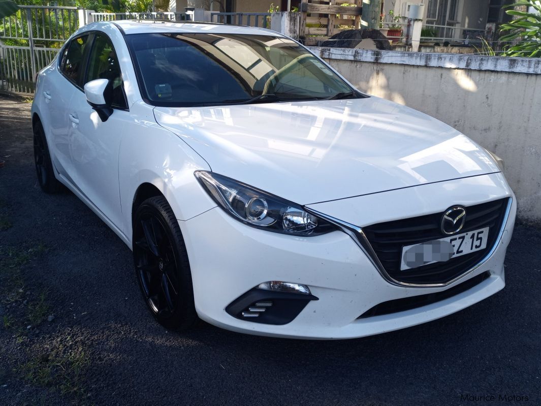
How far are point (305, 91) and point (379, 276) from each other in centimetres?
189

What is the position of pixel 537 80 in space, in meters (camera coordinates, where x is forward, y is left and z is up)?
(4.50, -2.27, 1.04)

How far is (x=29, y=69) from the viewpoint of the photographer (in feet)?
36.6

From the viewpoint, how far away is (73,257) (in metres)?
3.88

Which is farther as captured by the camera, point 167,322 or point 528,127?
point 528,127

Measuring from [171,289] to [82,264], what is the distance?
1228mm

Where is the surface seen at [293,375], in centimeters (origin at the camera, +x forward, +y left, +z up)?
(264, -12, -87)

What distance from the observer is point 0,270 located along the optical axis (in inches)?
142

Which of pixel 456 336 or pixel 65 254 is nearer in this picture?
pixel 456 336

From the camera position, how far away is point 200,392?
8.23 ft

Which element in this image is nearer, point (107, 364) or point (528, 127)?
point (107, 364)

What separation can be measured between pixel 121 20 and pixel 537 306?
147 inches

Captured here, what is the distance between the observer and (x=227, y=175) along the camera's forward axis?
245 cm

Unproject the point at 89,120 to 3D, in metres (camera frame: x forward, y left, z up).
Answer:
(3.67, 1.26, 0.57)

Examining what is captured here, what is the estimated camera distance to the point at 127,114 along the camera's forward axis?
3233 mm

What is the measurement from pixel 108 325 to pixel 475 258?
6.74ft

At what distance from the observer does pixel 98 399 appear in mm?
2436

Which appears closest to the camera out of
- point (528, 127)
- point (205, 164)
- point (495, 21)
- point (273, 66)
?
point (205, 164)

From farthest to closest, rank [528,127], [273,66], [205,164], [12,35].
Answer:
[12,35]
[528,127]
[273,66]
[205,164]

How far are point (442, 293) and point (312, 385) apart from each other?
0.80 metres

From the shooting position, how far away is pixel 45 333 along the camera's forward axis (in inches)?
115

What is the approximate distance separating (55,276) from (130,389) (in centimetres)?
137

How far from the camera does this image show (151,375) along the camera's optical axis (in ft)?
8.60
